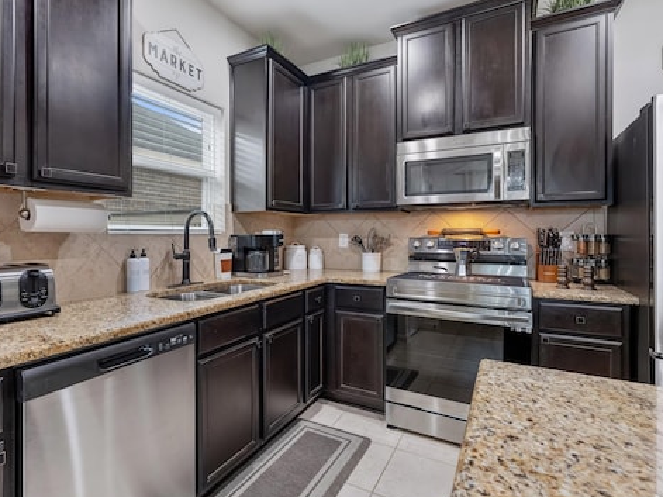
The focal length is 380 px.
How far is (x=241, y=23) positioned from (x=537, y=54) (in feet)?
6.95

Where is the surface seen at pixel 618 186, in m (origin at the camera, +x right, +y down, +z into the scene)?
(1.66, -0.37, 2.37)

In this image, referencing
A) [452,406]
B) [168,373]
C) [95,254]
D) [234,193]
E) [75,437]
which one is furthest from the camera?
[234,193]

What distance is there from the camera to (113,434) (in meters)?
1.27

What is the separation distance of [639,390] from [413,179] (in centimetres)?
205

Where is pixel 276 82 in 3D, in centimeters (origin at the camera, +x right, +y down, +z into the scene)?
(-43, -127, 279)

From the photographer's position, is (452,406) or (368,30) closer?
(452,406)

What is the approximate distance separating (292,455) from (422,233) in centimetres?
187

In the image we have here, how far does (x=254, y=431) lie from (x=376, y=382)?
92 cm

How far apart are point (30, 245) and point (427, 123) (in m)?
2.48

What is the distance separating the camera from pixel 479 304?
2.33 meters

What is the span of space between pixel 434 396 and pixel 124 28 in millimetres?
2614

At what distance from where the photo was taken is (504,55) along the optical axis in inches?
98.3

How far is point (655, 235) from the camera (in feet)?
6.22

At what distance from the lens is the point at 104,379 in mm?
1239

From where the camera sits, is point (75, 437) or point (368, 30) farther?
point (368, 30)

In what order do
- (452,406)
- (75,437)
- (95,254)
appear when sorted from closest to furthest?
(75,437) → (95,254) → (452,406)

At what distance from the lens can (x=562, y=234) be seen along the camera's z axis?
273cm

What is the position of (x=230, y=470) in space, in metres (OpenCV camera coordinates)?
(-0.51, 1.09, 1.88)

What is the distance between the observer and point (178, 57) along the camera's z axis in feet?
7.54

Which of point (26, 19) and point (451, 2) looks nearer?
point (26, 19)

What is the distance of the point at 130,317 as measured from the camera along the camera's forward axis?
1435 millimetres

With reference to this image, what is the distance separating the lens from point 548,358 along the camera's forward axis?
223 cm
